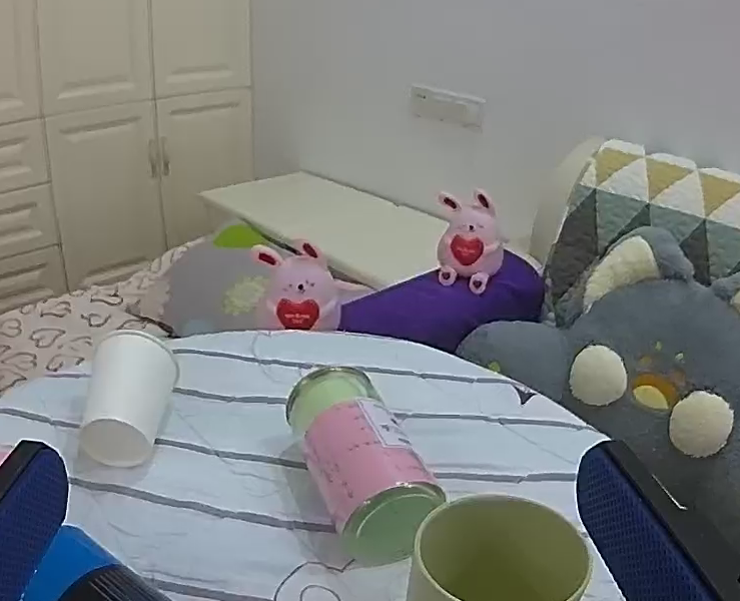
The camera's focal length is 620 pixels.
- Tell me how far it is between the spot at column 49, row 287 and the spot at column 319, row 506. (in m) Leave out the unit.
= 1.849
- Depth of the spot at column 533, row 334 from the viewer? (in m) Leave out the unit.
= 0.963
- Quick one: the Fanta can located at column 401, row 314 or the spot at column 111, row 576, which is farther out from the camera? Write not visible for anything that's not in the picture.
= not visible
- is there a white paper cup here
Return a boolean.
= True
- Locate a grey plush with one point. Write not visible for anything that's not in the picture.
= column 663, row 391
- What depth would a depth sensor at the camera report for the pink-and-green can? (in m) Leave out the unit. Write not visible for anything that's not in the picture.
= 0.352
